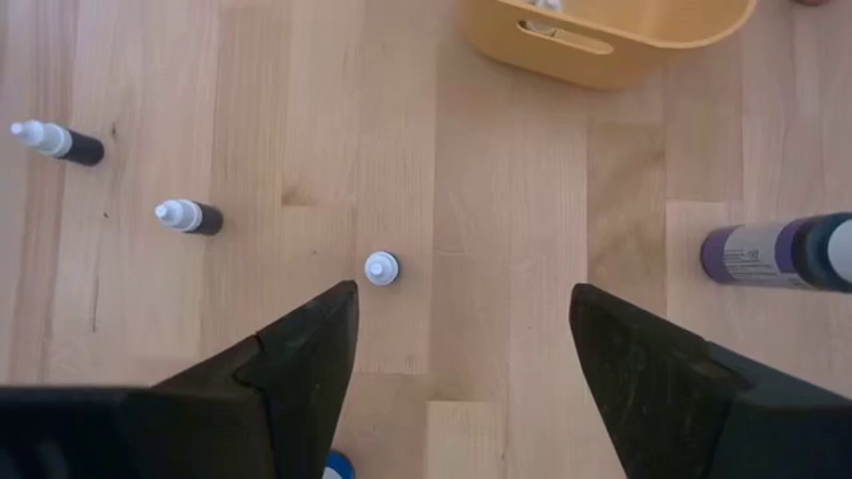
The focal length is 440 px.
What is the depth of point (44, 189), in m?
0.274
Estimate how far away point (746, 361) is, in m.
0.066
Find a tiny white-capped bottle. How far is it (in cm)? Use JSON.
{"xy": [184, 214], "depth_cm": 23.1}
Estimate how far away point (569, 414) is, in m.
0.254
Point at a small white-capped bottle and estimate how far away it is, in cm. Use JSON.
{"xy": [382, 265], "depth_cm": 22.2}
